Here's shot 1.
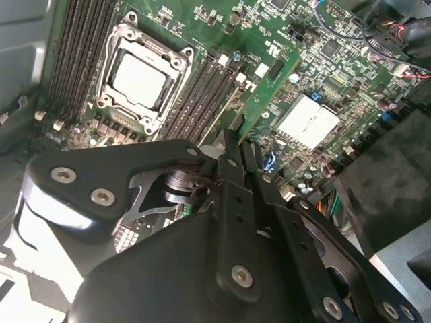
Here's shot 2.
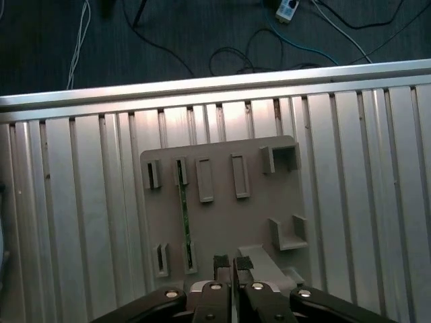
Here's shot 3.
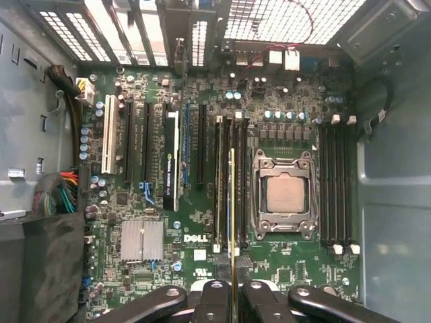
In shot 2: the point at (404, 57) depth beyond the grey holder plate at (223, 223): 90cm
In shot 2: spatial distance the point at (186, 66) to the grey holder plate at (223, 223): 100cm
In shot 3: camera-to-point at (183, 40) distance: 25cm
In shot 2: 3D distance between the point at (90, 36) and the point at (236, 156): 118cm
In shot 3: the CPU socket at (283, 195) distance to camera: 30cm
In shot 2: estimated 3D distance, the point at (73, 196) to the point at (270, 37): 116cm
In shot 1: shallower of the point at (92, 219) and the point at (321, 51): the point at (92, 219)
